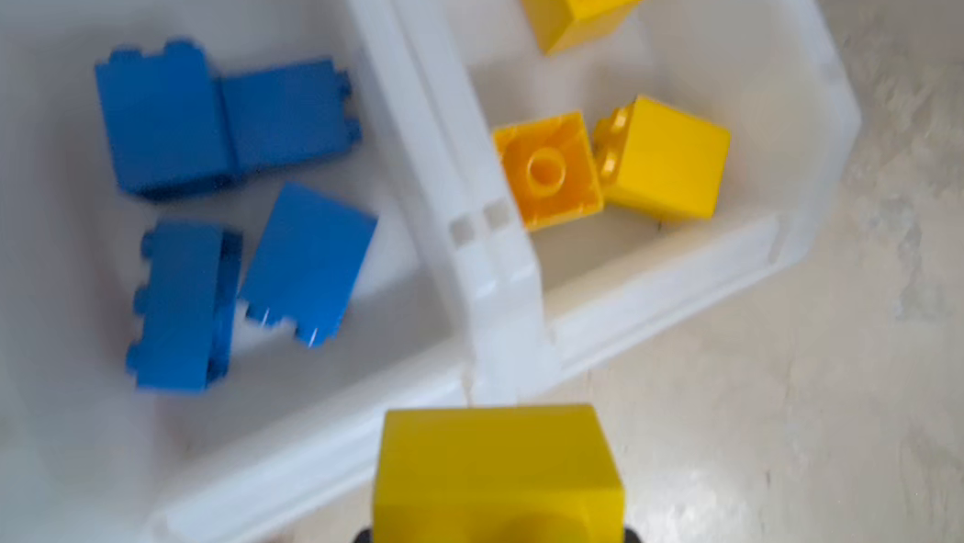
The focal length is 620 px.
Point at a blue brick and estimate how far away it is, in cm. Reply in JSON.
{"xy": [318, 234], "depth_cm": 19.4}
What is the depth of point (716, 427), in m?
0.253
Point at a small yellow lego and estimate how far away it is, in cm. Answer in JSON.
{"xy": [660, 150], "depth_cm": 22.1}
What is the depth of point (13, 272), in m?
0.152
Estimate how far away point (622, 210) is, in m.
0.249
